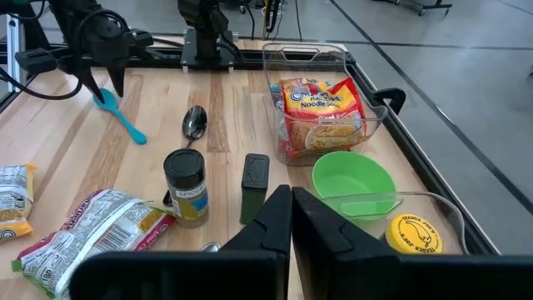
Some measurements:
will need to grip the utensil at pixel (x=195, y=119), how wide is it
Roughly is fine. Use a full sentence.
The true width of the utensil at pixel (x=195, y=119) is 0.04 m.

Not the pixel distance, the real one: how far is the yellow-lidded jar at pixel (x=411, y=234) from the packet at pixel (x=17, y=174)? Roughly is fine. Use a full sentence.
A string stretched from the yellow-lidded jar at pixel (x=411, y=234) to the packet at pixel (x=17, y=174) would measure 0.47 m.

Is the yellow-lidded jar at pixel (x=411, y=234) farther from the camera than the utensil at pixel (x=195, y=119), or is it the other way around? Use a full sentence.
Depth comparison of the yellow-lidded jar at pixel (x=411, y=234) and the utensil at pixel (x=195, y=119): the farther is the utensil.

